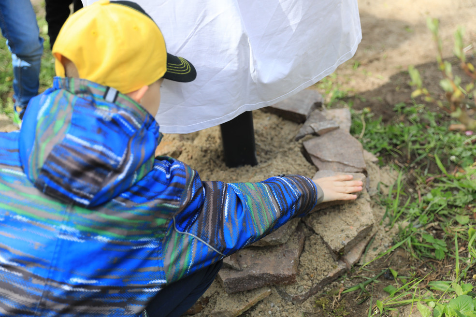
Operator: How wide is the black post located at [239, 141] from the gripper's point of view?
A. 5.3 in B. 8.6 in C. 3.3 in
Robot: C
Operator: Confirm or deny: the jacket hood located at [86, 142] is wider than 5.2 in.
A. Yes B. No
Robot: A
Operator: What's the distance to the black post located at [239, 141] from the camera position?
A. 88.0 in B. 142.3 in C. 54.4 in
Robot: C
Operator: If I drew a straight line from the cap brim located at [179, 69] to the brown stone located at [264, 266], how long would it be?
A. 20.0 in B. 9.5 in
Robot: A
